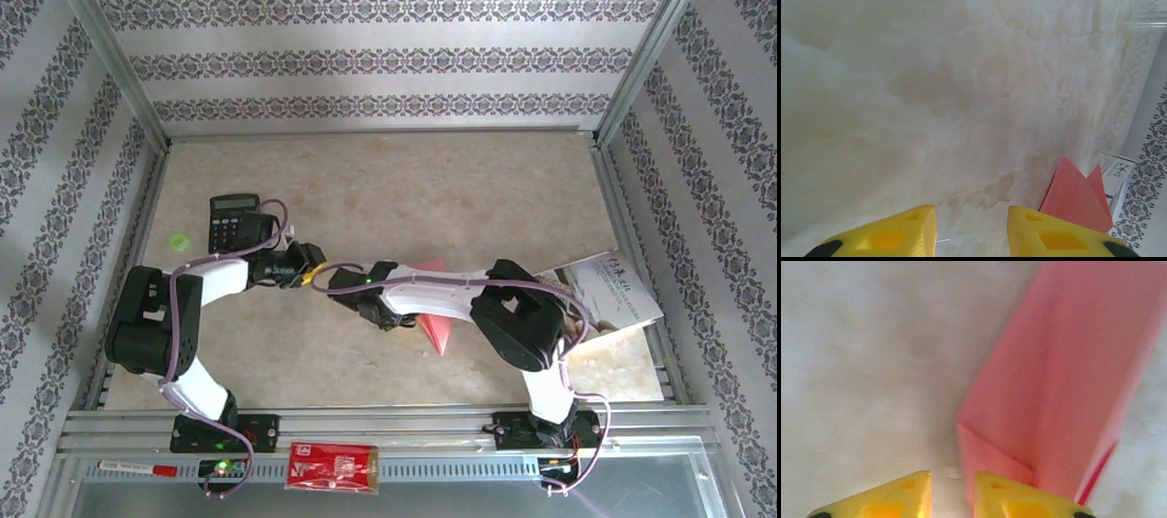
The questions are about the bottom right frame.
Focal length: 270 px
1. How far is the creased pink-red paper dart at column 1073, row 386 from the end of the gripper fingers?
8.2 centimeters
